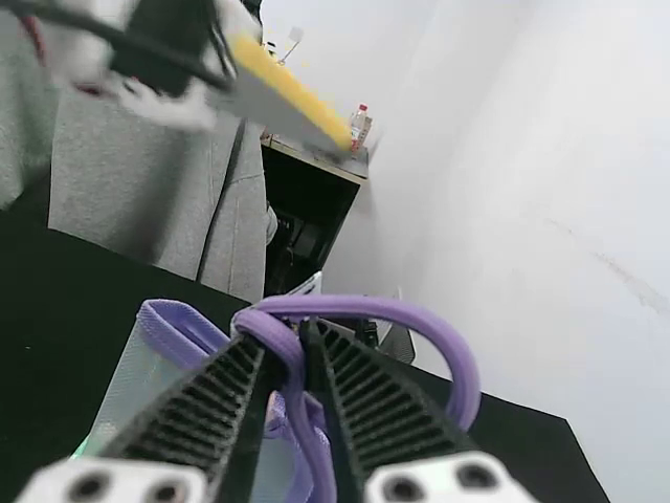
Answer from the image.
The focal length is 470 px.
| excess range of pixel <501, 205> relative to pixel <65, 152> | 518 millimetres |
| deeper object, pixel <135, 217> vs pixel <318, 223> | Pixel <318, 223> |
| pixel <57, 121> range from camera | 703 millimetres |
| pixel <481, 194> z-depth | 1389 millimetres |
| sensor-to-pixel <97, 104> distance | 696 millimetres |
| pixel <135, 217>–pixel <97, 104> distance | 182 millimetres |
